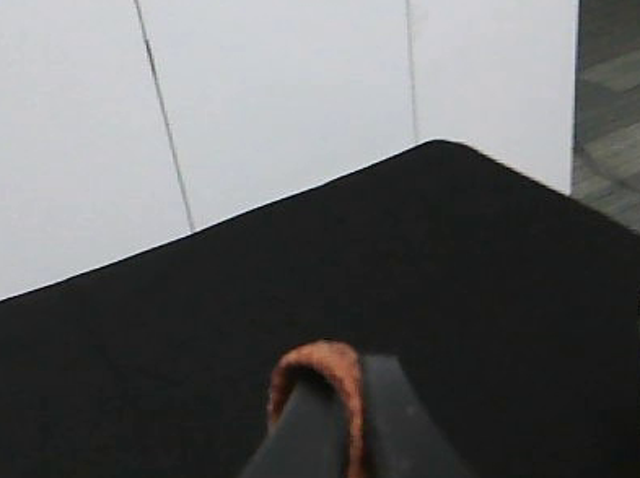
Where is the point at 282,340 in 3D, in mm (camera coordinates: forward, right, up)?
(897, -41, -112)

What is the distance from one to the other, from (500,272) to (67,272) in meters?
0.56

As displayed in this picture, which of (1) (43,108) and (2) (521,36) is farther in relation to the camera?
(2) (521,36)

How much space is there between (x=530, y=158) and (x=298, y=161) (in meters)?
0.51

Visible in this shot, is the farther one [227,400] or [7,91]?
[7,91]

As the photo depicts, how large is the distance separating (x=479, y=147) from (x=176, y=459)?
827mm

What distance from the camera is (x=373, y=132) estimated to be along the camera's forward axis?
1.25 metres

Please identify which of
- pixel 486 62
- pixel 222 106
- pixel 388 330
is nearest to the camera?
pixel 388 330

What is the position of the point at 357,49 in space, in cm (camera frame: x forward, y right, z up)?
(116.6, 5.5, 27.8)

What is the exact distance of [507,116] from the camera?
55.04 inches

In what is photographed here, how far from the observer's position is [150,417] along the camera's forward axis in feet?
2.70

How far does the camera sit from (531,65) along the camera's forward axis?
4.532ft

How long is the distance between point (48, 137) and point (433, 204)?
1.665 feet

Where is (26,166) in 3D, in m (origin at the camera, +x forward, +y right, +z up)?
(0.992, -0.356, 0.089)

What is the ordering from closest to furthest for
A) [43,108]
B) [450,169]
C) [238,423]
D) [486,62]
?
[238,423] < [43,108] < [450,169] < [486,62]

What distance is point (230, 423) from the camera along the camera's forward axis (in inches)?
31.51

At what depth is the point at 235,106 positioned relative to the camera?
109.7cm

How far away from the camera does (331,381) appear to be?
4.15 inches

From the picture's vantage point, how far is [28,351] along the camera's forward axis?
0.94 m

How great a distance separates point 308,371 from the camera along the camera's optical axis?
0.366 ft

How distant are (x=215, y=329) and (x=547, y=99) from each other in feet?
2.69

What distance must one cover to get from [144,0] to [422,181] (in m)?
0.46

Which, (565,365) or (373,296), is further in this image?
(373,296)
